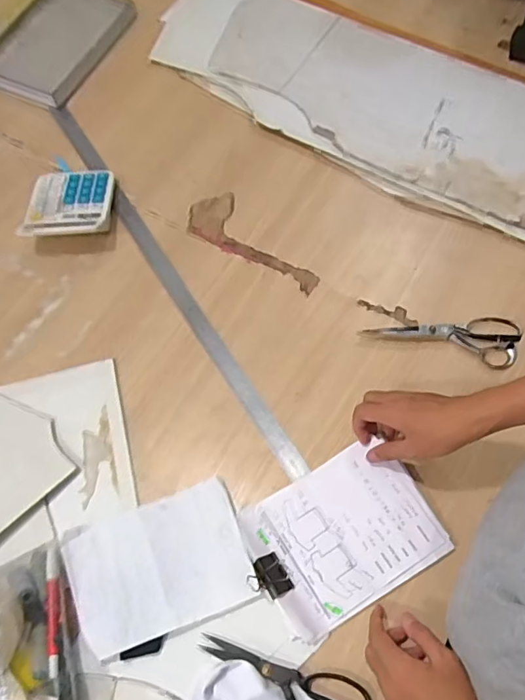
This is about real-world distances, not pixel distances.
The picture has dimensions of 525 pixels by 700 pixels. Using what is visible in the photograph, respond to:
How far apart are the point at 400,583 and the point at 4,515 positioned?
48.5 cm

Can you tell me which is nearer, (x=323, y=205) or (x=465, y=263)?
(x=465, y=263)

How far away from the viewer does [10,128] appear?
0.977 metres

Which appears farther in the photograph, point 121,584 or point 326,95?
point 326,95

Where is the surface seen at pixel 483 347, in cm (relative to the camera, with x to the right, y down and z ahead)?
(31.0, 0.6, 67.7)

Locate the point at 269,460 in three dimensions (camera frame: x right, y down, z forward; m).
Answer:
(0.015, 0.154, 0.654)

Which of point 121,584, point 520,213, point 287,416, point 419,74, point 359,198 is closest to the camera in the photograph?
point 121,584

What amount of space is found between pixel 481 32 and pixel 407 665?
100.7 cm

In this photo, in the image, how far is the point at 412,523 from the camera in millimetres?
570

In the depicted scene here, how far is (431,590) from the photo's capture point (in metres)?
0.529

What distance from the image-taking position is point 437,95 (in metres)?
0.905

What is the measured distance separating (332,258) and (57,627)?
591 mm

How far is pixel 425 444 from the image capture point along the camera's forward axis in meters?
0.533

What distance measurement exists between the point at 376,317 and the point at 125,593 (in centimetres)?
48.0

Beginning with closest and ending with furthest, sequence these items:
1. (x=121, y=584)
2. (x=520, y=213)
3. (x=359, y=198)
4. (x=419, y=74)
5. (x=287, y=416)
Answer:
1. (x=121, y=584)
2. (x=287, y=416)
3. (x=520, y=213)
4. (x=359, y=198)
5. (x=419, y=74)

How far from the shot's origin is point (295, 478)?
2.062 ft

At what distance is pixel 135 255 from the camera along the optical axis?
0.832m

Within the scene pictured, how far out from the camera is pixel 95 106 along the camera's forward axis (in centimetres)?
95.8

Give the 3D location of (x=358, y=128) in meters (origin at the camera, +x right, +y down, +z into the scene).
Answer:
(0.166, -0.327, 0.882)

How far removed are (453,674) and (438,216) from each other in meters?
0.637

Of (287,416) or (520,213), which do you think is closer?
(287,416)

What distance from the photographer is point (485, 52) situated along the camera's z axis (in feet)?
3.084

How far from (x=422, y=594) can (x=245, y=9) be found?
0.998 meters
